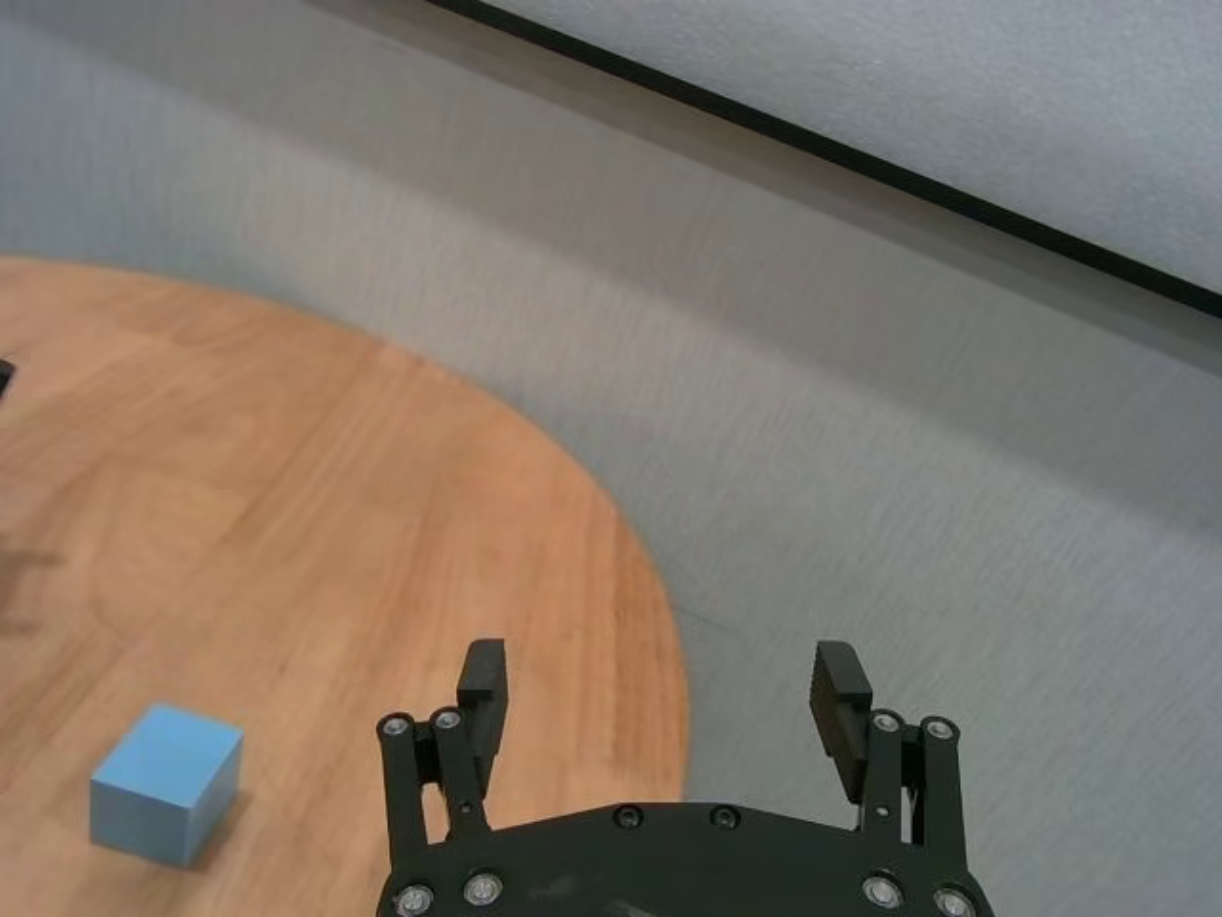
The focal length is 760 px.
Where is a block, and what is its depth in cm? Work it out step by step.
Location: (163, 788)
Edges: (101, 765), (229, 804)
Apparent span = sqrt((229 - 101)^2 + (804 - 765)^2) = 134 px
Real span: about 4.0 cm
Depth = focal length * real span / apparent span = 760 * 4.0 / 134 = 22.7 cm
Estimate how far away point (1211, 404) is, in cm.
45.1
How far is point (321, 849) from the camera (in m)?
0.241
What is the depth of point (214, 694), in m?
0.276
